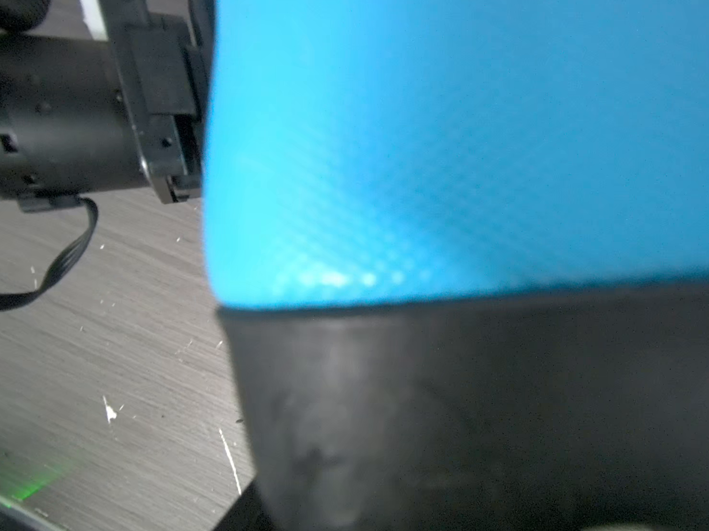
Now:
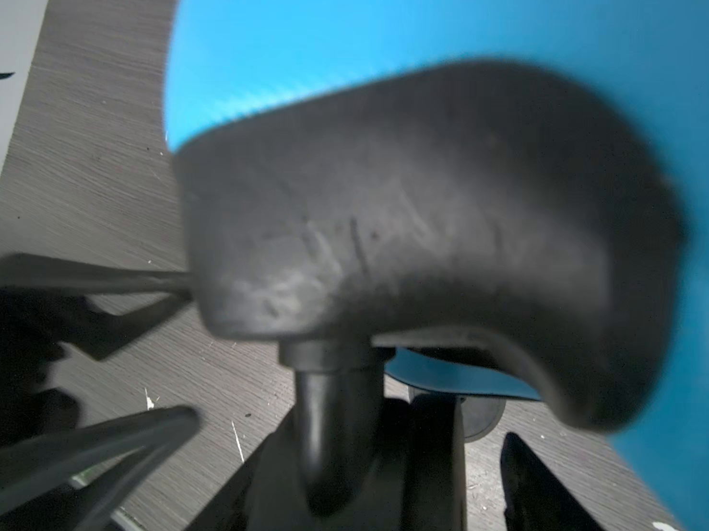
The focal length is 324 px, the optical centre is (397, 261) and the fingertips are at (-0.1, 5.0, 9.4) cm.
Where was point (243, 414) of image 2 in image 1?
[233, 420]
